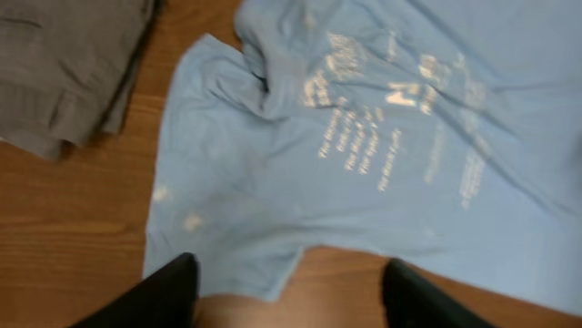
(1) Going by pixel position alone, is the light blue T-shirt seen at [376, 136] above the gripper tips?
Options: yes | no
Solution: yes
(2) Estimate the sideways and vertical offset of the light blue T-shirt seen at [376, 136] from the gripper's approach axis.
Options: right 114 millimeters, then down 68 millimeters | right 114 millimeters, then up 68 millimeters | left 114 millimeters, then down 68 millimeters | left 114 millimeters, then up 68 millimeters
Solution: right 114 millimeters, then down 68 millimeters
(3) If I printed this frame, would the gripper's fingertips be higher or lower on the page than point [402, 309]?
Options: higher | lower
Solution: higher
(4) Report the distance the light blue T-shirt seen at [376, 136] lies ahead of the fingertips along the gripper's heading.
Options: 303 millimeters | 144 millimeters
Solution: 303 millimeters
